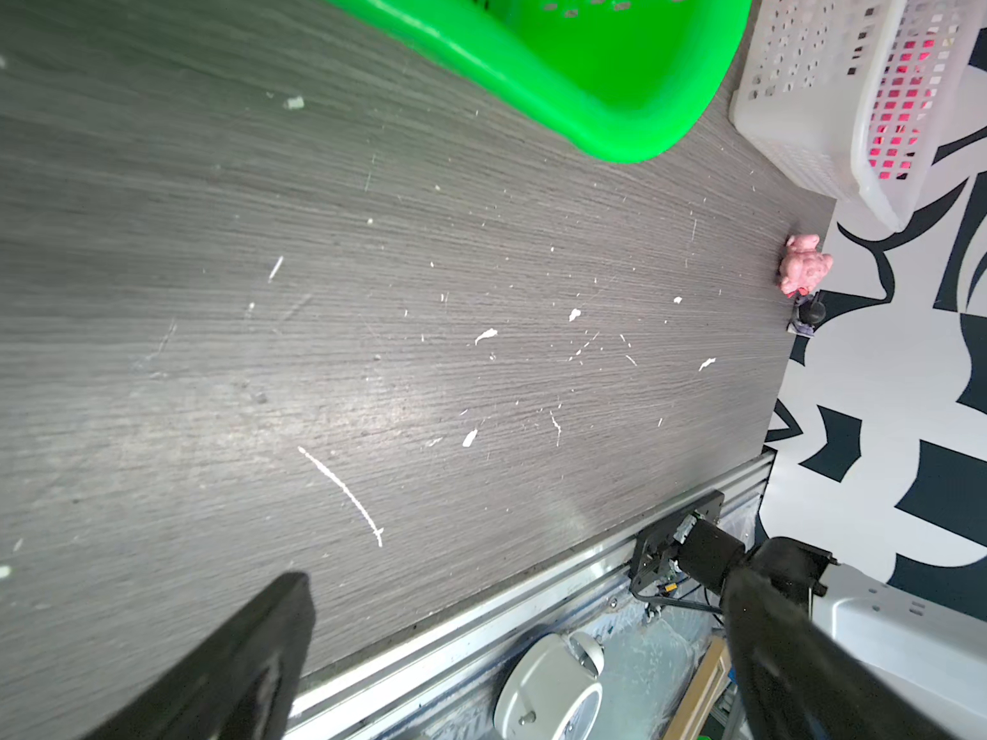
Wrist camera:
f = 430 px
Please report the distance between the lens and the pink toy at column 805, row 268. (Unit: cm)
49.2 centimeters.

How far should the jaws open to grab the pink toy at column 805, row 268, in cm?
5.7 centimeters.

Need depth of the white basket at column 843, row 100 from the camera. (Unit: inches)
10.7 inches.

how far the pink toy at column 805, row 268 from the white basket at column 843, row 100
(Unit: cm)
26.2 centimeters.

